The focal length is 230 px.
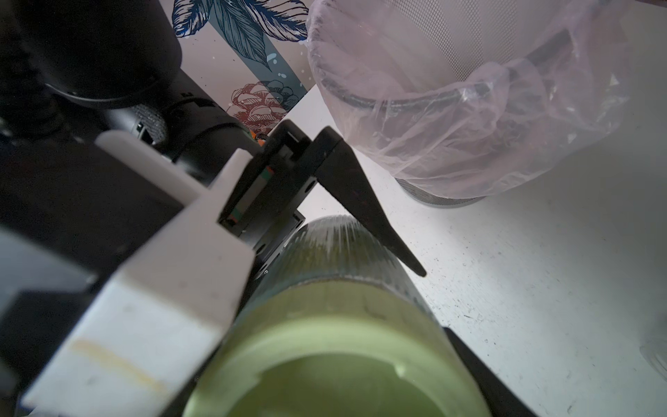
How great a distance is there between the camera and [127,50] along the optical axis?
9.4 centimetres

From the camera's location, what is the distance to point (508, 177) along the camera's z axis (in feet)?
0.673

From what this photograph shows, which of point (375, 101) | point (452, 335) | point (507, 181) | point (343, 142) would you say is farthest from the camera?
point (507, 181)

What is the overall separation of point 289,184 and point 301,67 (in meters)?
0.668

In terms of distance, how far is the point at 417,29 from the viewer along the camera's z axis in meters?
0.313

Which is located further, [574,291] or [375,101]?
[574,291]

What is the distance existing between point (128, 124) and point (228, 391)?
14.0 centimetres

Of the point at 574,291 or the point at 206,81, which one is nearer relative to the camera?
the point at 574,291

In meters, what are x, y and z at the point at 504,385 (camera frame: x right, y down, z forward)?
(0.048, 0.047, 0.066)

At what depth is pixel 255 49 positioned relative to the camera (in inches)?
23.01

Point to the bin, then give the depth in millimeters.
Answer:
(469,90), 146 millimeters

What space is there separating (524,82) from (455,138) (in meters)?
0.051

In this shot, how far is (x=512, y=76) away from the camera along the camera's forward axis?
0.139m

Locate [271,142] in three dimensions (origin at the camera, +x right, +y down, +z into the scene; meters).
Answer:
(-0.031, -0.029, 0.114)

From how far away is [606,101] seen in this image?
0.142 metres

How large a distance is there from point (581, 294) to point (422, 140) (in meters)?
0.298

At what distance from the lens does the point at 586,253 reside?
0.297 metres

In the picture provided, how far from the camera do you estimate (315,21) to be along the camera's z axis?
0.810ft
